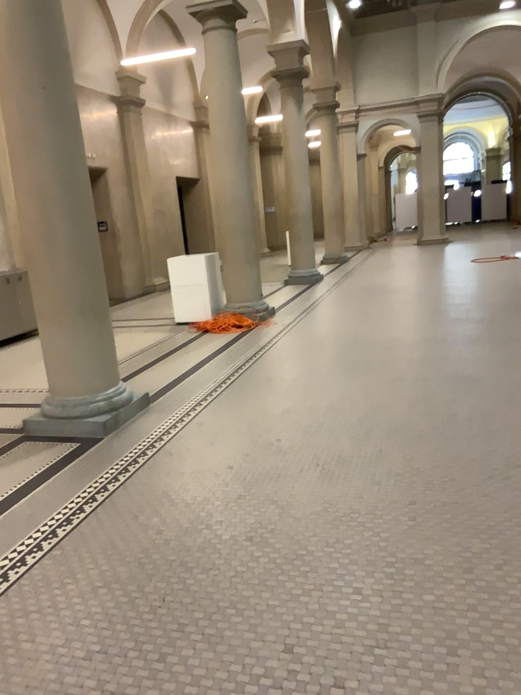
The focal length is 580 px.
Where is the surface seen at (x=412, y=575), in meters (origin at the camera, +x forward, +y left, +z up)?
(2.36, -0.62, -0.96)

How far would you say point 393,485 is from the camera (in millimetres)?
3113

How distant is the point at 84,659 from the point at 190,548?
28.8 inches

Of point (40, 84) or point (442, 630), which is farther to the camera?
point (40, 84)

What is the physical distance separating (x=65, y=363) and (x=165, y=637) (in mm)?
2686

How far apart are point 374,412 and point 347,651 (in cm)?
234

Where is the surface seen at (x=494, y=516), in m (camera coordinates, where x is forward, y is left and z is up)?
(2.73, -1.10, -0.83)

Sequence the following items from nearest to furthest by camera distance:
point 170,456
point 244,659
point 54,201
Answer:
1. point 244,659
2. point 170,456
3. point 54,201

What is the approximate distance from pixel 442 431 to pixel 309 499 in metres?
1.19

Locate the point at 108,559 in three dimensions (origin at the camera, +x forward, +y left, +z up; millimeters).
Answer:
(2680, 697, -1014)

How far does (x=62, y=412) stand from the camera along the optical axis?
14.8 feet

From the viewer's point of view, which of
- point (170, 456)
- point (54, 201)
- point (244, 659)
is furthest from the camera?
point (54, 201)

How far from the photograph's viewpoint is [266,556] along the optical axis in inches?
102

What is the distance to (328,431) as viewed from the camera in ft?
12.9

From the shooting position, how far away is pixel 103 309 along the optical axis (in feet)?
15.0

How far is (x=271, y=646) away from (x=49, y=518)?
1.58m

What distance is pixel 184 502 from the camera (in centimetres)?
316

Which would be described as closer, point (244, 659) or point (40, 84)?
point (244, 659)

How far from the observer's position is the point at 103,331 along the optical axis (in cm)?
459

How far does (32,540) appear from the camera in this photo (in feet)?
9.47

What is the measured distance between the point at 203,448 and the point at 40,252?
72.7 inches

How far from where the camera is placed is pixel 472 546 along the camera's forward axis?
8.25 feet
